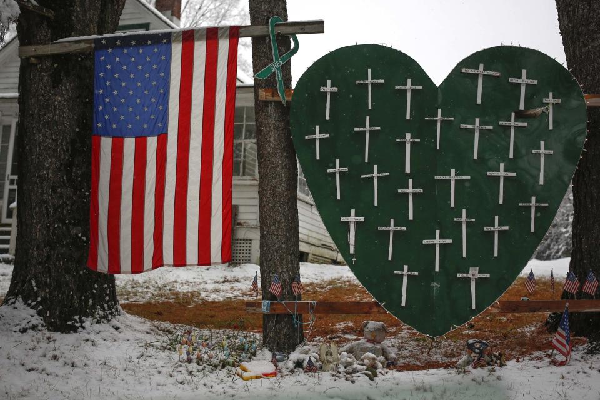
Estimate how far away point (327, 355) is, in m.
4.488
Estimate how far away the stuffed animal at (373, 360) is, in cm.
444.1
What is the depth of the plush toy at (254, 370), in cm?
434.0
